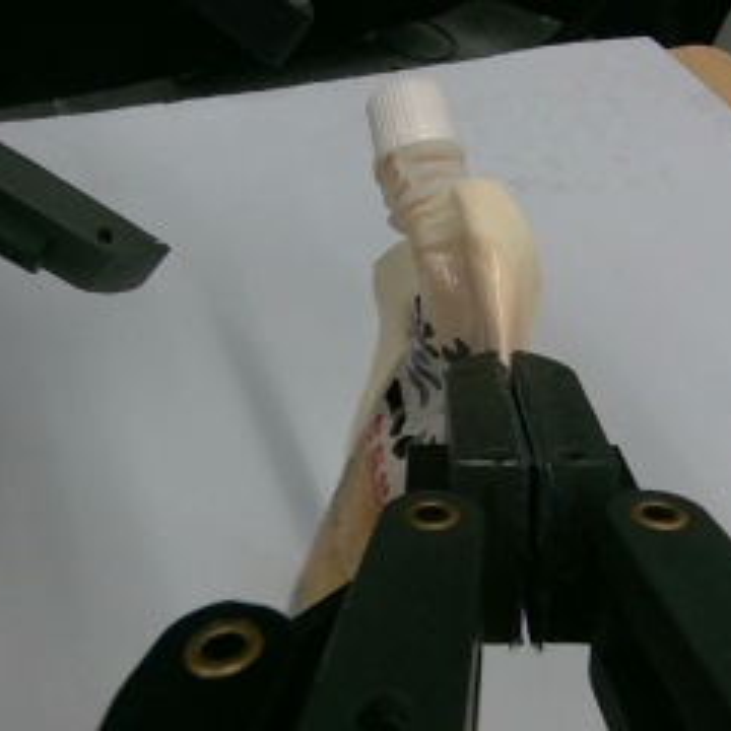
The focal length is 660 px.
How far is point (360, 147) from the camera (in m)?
0.368
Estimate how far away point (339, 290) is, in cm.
30.3
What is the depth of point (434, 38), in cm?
166.2
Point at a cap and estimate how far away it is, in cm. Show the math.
Position in the image: (409, 117)
Edges: (370, 122), (447, 102)
Apparent size = √((447 − 370)² + (122 − 102)²) = 80 px
Physical size ≈ 1.4 cm
Distance from the camera = focal length × physical size ÷ apparent size = 660 × 1.4 ÷ 80 = 11.5 cm
